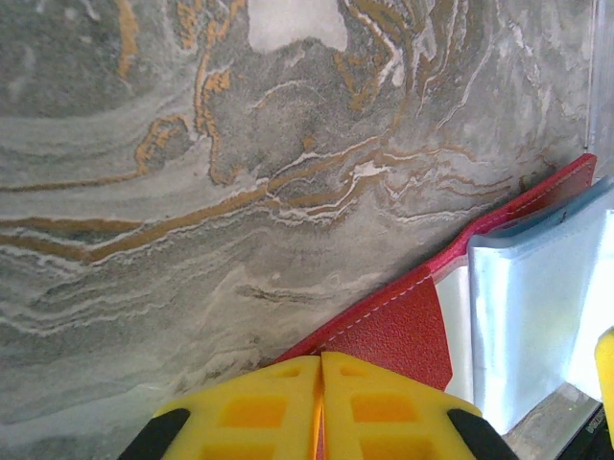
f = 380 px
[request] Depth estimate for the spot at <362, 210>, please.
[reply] About 0.090 meters
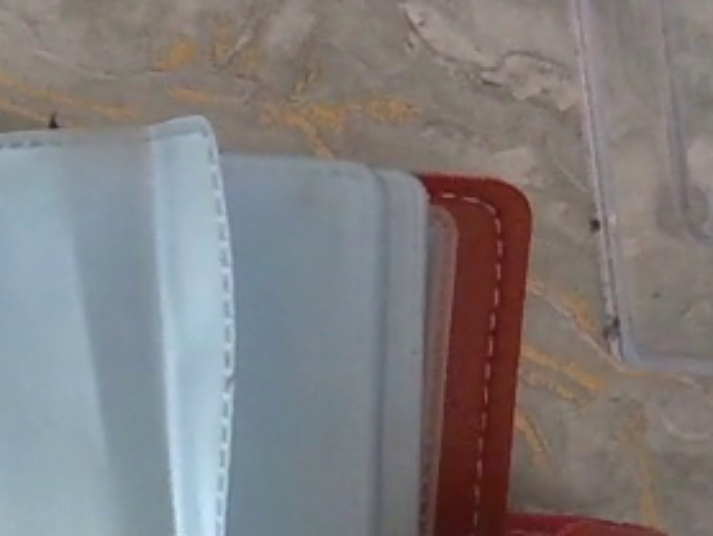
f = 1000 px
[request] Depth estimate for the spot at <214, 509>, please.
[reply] About 0.101 meters
